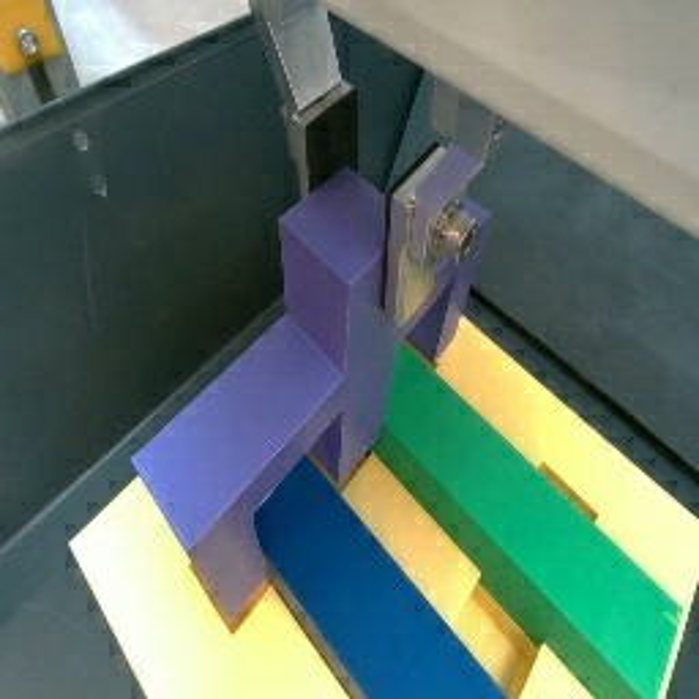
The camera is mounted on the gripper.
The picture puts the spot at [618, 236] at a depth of 30.7 cm.
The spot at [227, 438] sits 13.7 cm from the camera.
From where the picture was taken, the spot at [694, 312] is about 28.6 cm away.
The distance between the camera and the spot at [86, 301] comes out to 24.4 cm.
